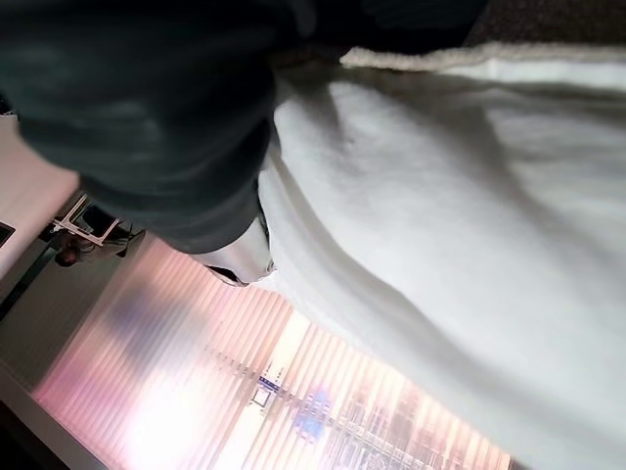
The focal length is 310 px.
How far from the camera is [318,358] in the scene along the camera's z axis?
146.9 cm

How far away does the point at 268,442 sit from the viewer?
1.360 metres

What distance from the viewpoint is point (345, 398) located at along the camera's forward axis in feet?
4.619

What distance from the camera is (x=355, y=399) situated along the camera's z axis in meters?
1.406

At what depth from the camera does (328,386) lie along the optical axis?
1428 mm

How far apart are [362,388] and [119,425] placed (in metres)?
1.145

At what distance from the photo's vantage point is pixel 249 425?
139.0 cm

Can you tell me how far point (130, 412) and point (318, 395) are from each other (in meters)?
0.893

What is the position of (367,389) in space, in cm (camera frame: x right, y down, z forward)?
(31.8, 63.9, 141.7)

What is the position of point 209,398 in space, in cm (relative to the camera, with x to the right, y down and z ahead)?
(-41.3, 69.5, 145.1)

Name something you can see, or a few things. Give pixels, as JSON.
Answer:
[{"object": "duvet", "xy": [440, 215]}]

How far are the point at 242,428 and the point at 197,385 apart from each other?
292 millimetres

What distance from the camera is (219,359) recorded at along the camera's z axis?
1.512m

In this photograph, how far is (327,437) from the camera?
4.433 feet
